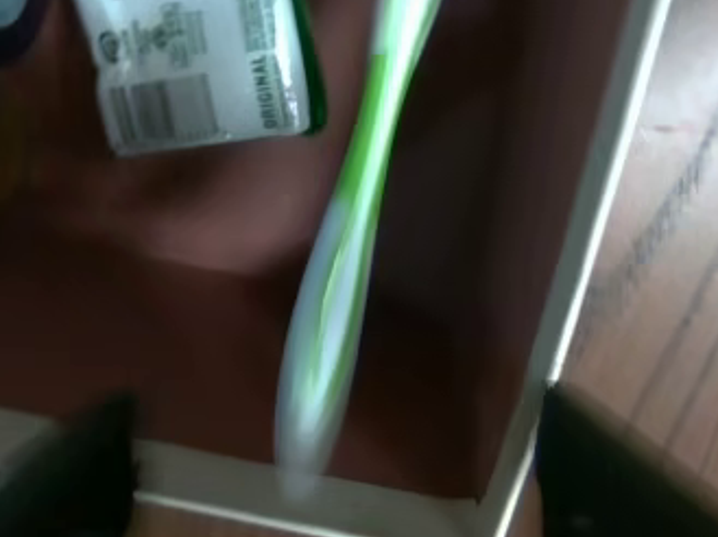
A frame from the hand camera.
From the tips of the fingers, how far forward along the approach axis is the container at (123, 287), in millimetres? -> 94 mm
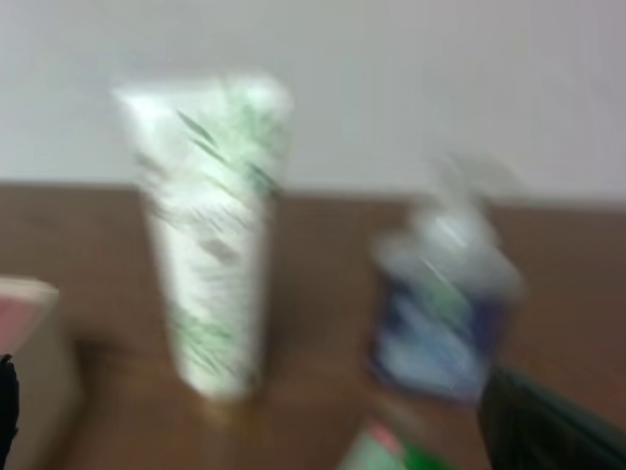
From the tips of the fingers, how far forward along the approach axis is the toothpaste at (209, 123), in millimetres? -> 159 mm
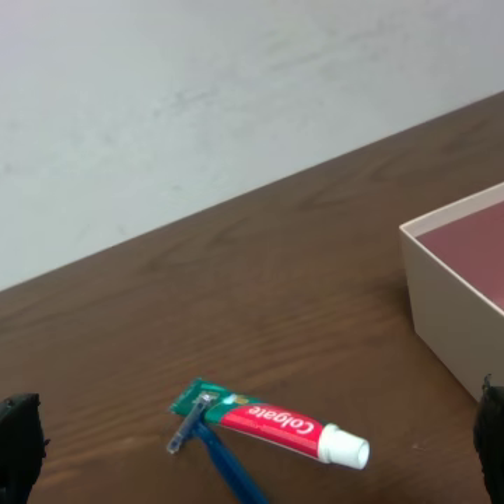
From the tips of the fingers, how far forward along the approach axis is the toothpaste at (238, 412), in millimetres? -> 148 mm
